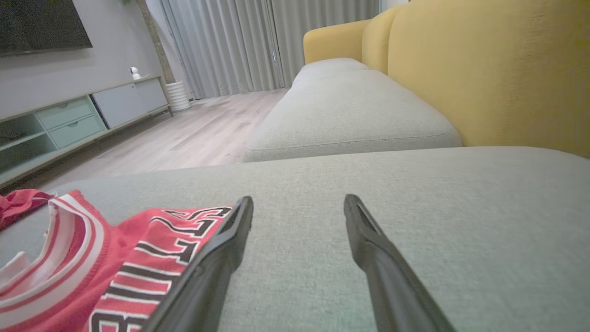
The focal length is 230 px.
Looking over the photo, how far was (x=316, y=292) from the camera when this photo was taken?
17.2cm

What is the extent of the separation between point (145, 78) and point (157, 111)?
35.6 centimetres

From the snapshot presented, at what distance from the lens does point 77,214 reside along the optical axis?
219 mm

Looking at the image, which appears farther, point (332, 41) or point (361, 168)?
point (332, 41)

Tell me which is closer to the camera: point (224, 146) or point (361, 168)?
point (361, 168)

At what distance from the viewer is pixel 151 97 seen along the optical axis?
2.486 m

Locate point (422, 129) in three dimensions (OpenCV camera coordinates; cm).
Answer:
(29.2, -12.6, 51.7)

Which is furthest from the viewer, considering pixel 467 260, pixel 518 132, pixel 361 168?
pixel 518 132

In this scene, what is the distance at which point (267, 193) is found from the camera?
29.7 centimetres

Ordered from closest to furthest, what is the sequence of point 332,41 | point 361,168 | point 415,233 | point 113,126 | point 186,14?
point 415,233, point 361,168, point 113,126, point 332,41, point 186,14

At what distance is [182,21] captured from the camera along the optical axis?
3.208 meters

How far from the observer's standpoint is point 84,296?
15.9cm

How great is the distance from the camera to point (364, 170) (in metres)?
0.324

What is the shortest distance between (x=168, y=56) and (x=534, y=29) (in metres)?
3.771

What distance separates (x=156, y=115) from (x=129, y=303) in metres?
3.437

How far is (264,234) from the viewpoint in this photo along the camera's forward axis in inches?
9.09

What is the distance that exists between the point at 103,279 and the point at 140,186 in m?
0.253

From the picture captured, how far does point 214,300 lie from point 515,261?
0.224 m

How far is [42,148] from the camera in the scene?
1604 millimetres

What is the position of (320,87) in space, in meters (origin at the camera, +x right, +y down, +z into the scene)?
(0.105, -0.414, 0.964)

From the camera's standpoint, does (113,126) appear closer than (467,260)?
No

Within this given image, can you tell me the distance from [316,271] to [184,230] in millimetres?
124

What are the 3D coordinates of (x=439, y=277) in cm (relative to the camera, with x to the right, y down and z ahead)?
(10.9, 7.0, 16.9)
